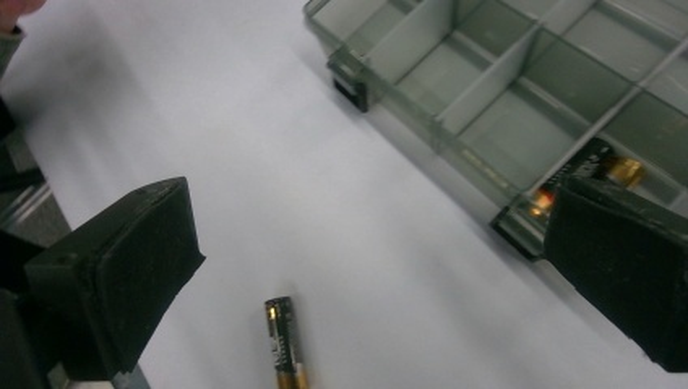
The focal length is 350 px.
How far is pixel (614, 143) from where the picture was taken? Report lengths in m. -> Roughly 0.170m.
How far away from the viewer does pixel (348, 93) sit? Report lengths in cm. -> 19.8cm, roughly.
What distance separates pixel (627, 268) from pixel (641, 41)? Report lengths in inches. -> 7.0in
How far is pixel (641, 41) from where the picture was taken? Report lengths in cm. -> Roughly 18.1cm.
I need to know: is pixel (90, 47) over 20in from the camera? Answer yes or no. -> no
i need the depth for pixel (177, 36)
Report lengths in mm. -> 258mm.
